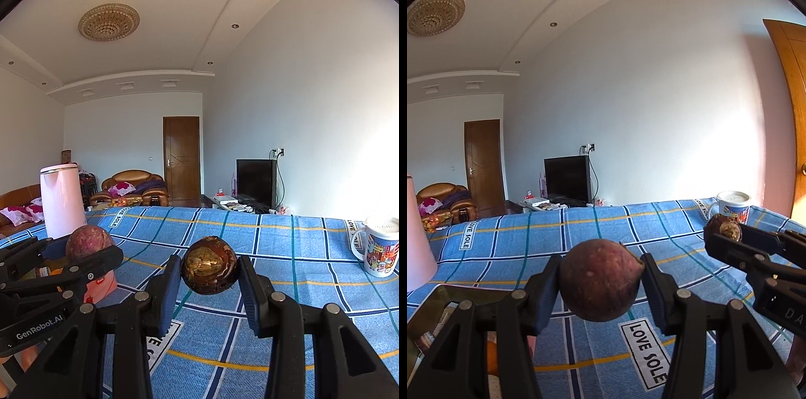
Determine the distance from pixel x=221, y=97 to pixel x=70, y=98. (Unit: m)
3.53
In terms of distance from the camera, does pixel x=221, y=97 exceed pixel x=298, y=195?
Yes
Pixel x=184, y=97 — depth? (Unit: m)
4.16
What's the camera depth reading for pixel x=70, y=98? (Unit: m)
3.23
Report the depth value at pixel x=197, y=166. (Unit: m)
4.63
What depth does the camera see pixel x=220, y=264 at? (Unit: m)
0.11
